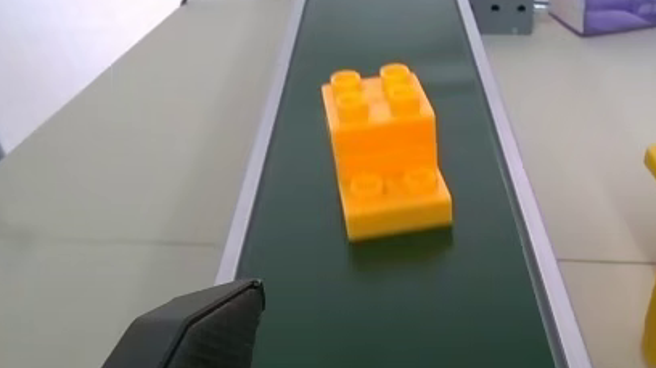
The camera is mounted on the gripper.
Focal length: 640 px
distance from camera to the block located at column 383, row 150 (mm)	190
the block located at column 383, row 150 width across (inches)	1.2
